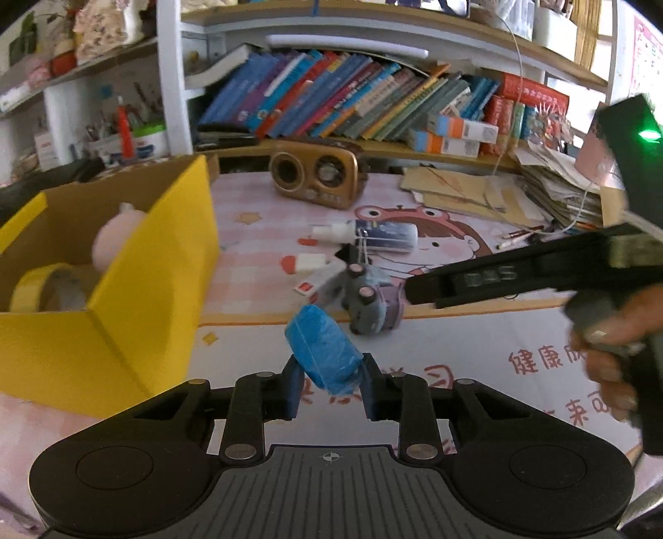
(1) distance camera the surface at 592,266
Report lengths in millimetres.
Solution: 95 millimetres, roughly.
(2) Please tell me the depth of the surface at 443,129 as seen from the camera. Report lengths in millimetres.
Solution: The depth is 519 millimetres.
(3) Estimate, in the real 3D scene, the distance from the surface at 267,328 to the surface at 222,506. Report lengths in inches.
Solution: My estimate is 8.6 inches.
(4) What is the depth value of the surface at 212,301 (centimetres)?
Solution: Somewhere near 28.0 centimetres.
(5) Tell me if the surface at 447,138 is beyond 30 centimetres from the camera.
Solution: yes
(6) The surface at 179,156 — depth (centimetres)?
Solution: The surface at 179,156 sits about 50.5 centimetres away.
